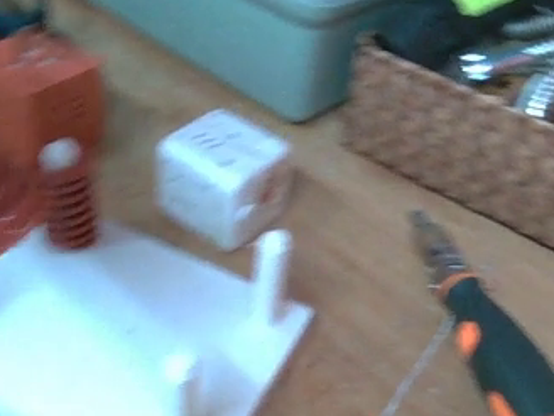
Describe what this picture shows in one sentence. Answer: A blurry view of a wooden surface shows a white board with upright pegs, a white cube, an orange object, a tool with a black and orange handle, a woven basket of items and a grey-green container.
What's the camera's distance to pixel (x=4, y=110), in mm? Format: JSON Answer: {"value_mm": 417}
For this image, determine the depth of the white plug cube located at (x=218, y=173). [mm] Format: JSON Answer: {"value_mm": 369}
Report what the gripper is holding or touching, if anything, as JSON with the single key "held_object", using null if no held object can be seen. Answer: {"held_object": null}
please estimate depth for pixel (x=134, y=46)
[mm] Format: JSON Answer: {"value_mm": 573}
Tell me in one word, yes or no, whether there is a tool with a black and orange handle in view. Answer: Yes
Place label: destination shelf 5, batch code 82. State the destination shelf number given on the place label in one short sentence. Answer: The destination shelf number is 5.
